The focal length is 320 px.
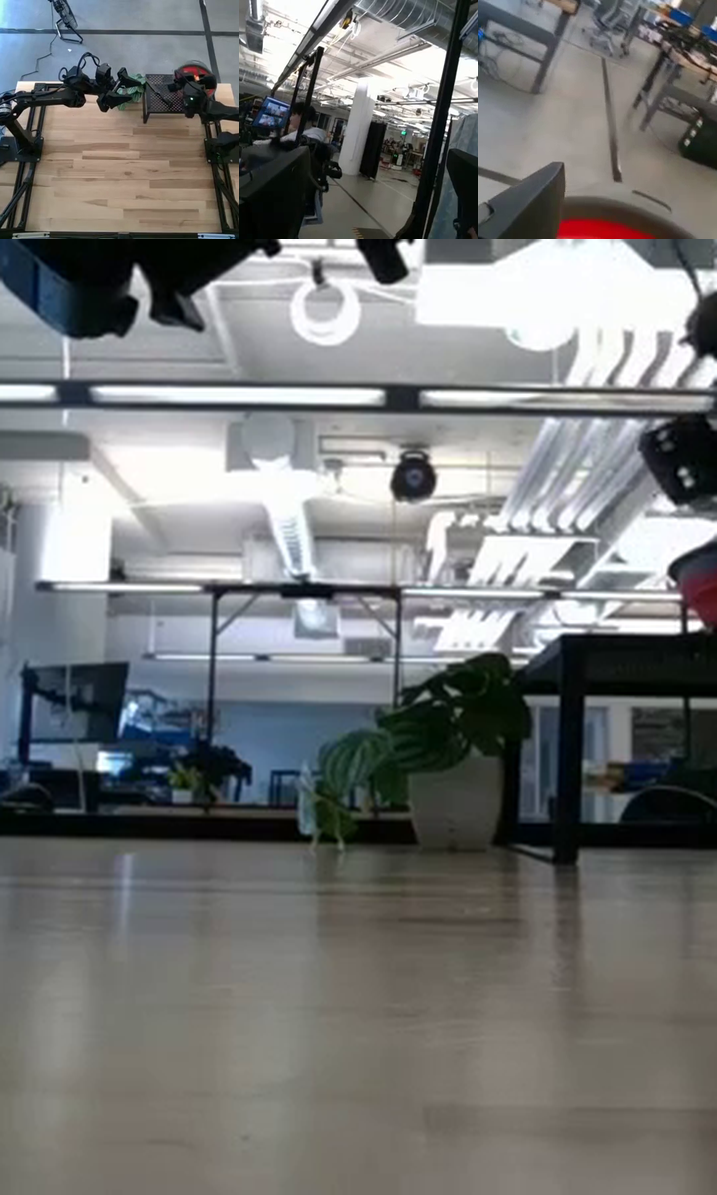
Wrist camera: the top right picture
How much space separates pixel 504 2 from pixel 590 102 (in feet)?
4.41

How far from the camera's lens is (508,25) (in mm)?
2850

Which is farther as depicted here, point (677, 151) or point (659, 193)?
point (677, 151)

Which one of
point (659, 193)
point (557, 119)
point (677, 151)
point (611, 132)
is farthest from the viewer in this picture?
point (677, 151)

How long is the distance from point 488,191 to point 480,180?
9.2 centimetres

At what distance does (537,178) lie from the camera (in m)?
0.09

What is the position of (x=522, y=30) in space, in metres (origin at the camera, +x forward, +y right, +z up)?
(2.899, -0.668, 0.808)

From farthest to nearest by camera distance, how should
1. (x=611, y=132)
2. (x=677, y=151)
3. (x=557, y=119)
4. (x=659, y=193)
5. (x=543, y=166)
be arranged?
(x=677, y=151), (x=611, y=132), (x=557, y=119), (x=659, y=193), (x=543, y=166)

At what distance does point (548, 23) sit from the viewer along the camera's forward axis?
10.111ft

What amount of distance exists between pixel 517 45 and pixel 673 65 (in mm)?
1721

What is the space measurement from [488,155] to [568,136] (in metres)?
0.81

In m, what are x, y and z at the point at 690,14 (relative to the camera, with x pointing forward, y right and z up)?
(4.385, 1.318, 1.496)

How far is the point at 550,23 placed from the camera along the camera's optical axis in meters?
3.10

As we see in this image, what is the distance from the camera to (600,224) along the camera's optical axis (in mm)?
219

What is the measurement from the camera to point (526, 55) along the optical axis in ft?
11.14

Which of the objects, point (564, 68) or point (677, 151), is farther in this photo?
point (564, 68)

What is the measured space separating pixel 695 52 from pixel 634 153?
59.16 inches

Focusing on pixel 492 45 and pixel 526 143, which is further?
pixel 492 45

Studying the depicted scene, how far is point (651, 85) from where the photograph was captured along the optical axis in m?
4.22

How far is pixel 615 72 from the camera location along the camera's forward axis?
502.5 centimetres

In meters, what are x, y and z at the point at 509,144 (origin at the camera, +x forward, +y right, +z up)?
(2.267, -0.607, -0.174)

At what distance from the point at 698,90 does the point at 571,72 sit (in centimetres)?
165.0

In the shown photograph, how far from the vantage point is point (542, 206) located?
0.08m
